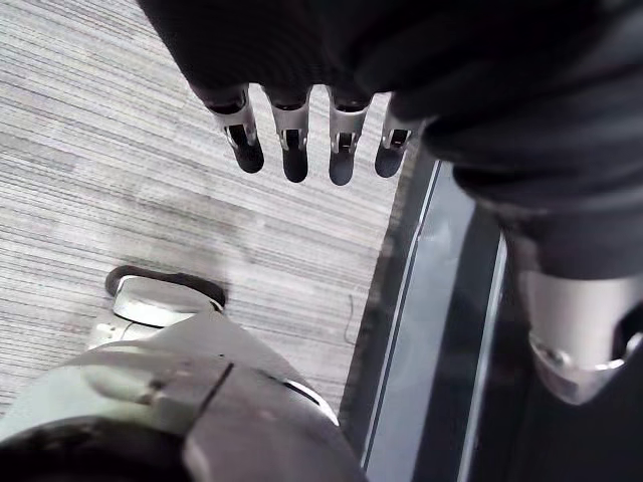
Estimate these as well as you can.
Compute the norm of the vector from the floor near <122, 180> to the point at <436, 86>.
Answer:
Around 58.5 cm
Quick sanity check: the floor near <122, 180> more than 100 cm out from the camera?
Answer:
No
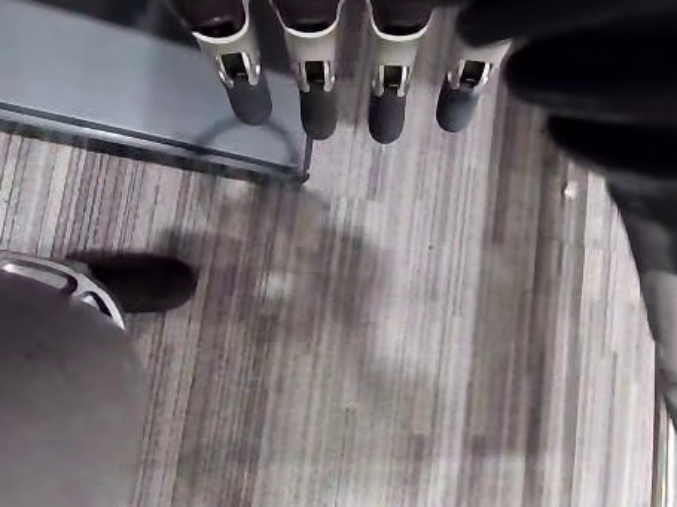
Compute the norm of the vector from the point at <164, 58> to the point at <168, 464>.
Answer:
Around 45.9 cm
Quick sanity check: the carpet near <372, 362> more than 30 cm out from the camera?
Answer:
Yes
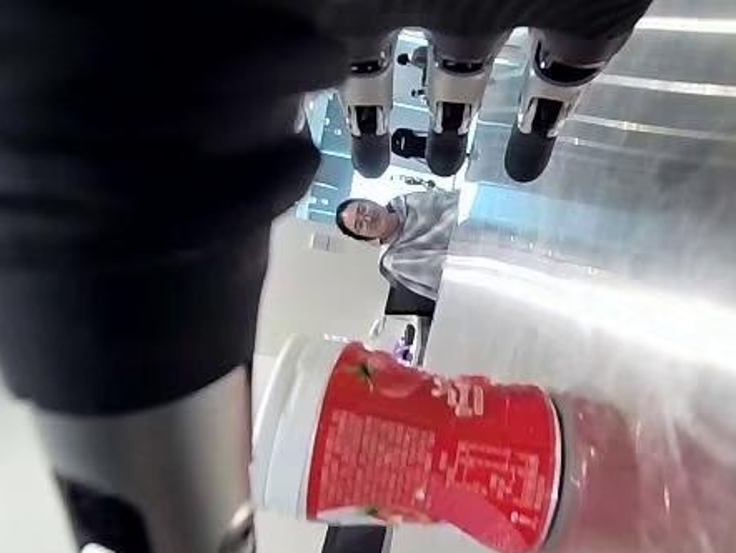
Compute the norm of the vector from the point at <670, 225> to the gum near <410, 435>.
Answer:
Around 10.8 cm
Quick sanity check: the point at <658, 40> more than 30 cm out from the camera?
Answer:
No
